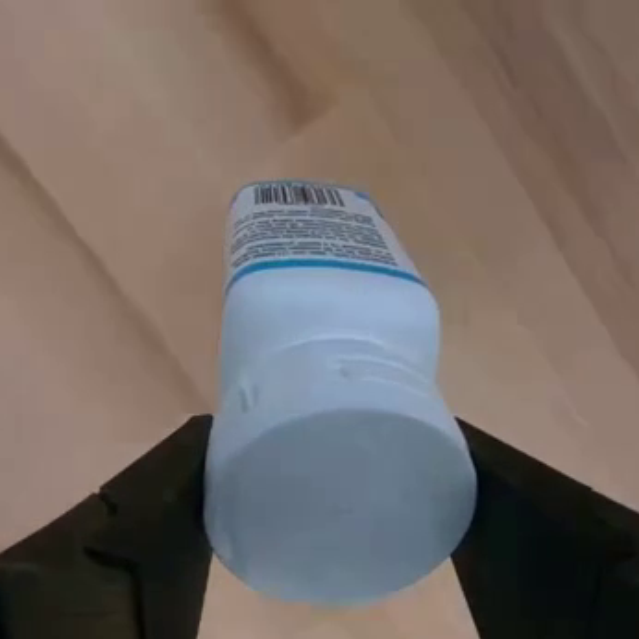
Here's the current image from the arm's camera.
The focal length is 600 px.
| the white cap width (real) | 36 millimeters |
| the white cap camera range | 77 millimeters |
| real distance the printed label near (303, 224) to the white cap near (340, 470) | 55 millimeters |
